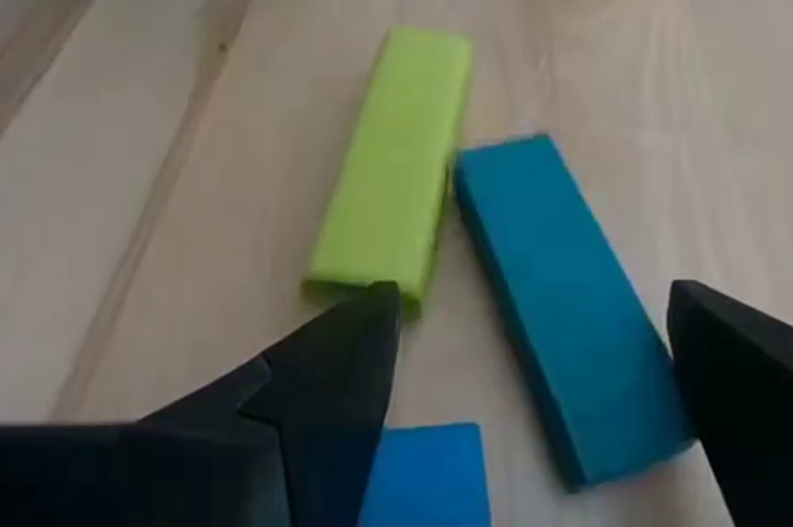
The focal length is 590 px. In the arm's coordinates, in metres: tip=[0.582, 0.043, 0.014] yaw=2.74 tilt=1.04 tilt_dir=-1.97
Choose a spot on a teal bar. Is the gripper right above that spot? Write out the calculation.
Teal bar: pixel (566, 309)
Where the gripper would land: (533, 312)
Gap right in the picture ≈ 0.007 m
Gap up in the picture ≈ 0.001 m
Picture right, in the arm's axes = (cos(yaw), sin(yaw)) = (cos(2.74), sin(2.74)) = (-0.920, 0.391)
Picture up, in the arm's axes = (-sin(yaw), cos(yaw)) = (-0.391, -0.920)
Move = gap right * picture right + gap up * picture up = 0.007 * (-0.920, 0.391) + 0.001 * (-0.391, -0.920) = (-0.007, 0.002) m
Target = tip + move = (0.582, 0.043) + (-0.007, 0.002) = (0.575, 0.045) m
Distance to move = sqrt((-0.007)^2 + 0.002^2) = 0.007 m
Lined up (within 0.02 m)? 0.007 < 0.02, so yes
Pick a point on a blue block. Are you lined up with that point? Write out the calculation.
Blue block: pixel (430, 473)
Where the gripper would land: (533, 312)
Gap right in the picture ≈ -0.017 m
Gap up in the picture ≈ -0.029 m
Picture right, in the arm's axes = (cos(yaw), sin(yaw)) = (cos(2.74), sin(2.74)) = (-0.920, 0.391)
Picture up, in the arm's axes = (-sin(yaw), cos(yaw)) = (-0.391, -0.920)
Move = gap right * picture right + gap up * picture up = -0.017 * (-0.920, 0.391) + (-0.029) * (-0.391, -0.920) = (0.027, 0.020) m
Target = tip + move = (0.582, 0.043) + (0.027, 0.020) = (0.609, 0.063) m
Distance to move = sqrt(0.027^2 + 0.020^2) = 0.034 m
Lined up (within 0.02 m)? 0.034 >= 0.02, so no
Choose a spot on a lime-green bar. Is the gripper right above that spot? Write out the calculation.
Lime-green bar: pixel (393, 173)
Where the gripper would land: (533, 312)
Gap right in the picture ≈ -0.029 m
Gap up in the picture ≈ 0.031 m
Picture right, in the arm's axes = (cos(yaw), sin(yaw)) = (cos(2.74), sin(2.74)) = (-0.920, 0.391)
Picture up, in the arm's axes = (-sin(yaw), cos(yaw)) = (-0.391, -0.920)
Move = gap right * picture right + gap up * picture up = -0.029 * (-0.920, 0.391) + 0.031 * (-0.391, -0.920) = (0.015, -0.040) m
Target = tip + move = (0.582, 0.043) + (0.015, -0.040) = (0.597, 0.003) m
Distance to move = sqrt(0.015^2 + (-0.040)^2) = 0.043 m
Lined up (within 0.02 m)? 0.043 >= 0.02, so no
